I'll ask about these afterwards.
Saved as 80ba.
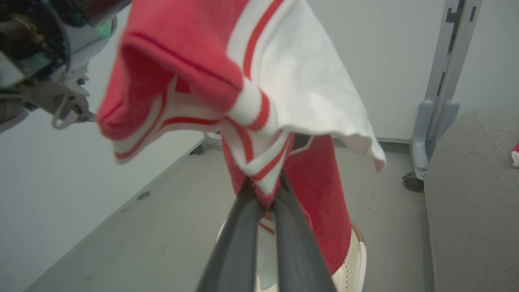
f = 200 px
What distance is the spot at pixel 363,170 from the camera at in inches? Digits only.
31.4

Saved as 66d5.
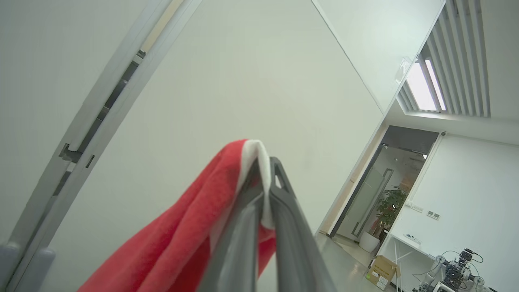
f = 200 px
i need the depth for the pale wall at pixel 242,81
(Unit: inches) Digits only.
23.2

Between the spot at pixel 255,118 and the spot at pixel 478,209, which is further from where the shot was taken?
spot at pixel 478,209

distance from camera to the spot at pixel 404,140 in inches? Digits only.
128.7

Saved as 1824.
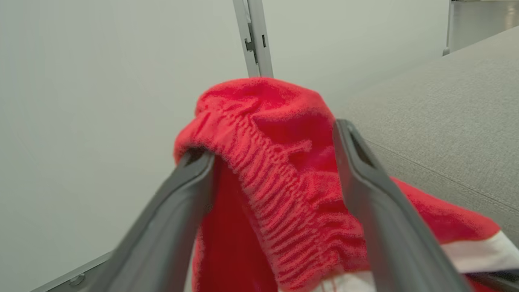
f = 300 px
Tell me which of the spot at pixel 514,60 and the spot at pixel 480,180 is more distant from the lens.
spot at pixel 514,60

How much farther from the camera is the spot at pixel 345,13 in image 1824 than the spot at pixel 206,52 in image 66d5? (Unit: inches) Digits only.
16.6

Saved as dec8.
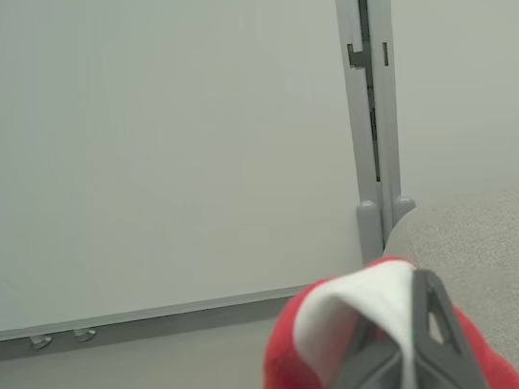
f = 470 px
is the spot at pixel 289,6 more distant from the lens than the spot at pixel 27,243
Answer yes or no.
no

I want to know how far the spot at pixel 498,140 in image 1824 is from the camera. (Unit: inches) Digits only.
17.3

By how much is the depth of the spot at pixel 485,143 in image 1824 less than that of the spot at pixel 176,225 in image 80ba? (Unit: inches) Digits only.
12.0

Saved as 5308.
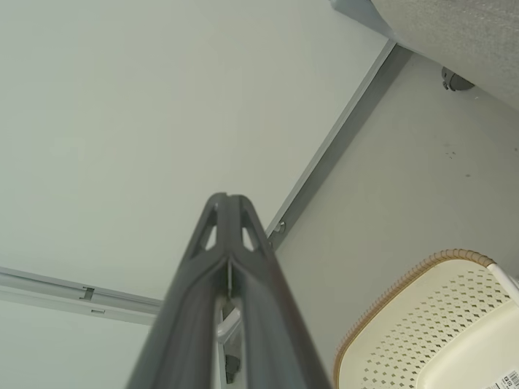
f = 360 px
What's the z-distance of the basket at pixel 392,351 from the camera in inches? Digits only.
21.9

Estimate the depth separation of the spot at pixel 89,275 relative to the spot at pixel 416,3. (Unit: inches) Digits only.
27.5

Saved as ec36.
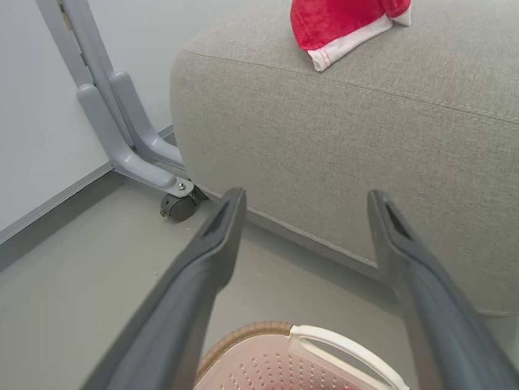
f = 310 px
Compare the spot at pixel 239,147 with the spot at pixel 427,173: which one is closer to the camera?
spot at pixel 427,173

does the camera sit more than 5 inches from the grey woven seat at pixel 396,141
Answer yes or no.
yes

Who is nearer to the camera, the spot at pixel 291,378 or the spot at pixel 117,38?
spot at pixel 291,378

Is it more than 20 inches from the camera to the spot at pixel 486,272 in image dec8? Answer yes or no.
no

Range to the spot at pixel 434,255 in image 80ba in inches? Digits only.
14.7

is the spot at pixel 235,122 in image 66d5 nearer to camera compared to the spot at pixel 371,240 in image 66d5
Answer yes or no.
yes

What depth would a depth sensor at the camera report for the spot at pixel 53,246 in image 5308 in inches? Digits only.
37.9

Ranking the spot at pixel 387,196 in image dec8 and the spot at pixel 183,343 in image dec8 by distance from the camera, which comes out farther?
spot at pixel 183,343 in image dec8

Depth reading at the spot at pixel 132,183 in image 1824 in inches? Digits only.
31.0

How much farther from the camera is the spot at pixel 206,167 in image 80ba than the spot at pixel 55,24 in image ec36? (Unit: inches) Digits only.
19.1

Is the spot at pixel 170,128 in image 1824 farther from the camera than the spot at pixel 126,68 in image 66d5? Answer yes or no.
yes

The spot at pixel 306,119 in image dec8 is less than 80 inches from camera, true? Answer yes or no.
yes

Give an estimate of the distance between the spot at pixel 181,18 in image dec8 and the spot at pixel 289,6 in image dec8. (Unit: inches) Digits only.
6.3

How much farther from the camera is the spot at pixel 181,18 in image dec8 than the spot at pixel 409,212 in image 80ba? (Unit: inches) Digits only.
7.3

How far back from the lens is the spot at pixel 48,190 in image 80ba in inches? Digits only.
22.1

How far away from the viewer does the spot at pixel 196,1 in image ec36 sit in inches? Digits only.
29.6

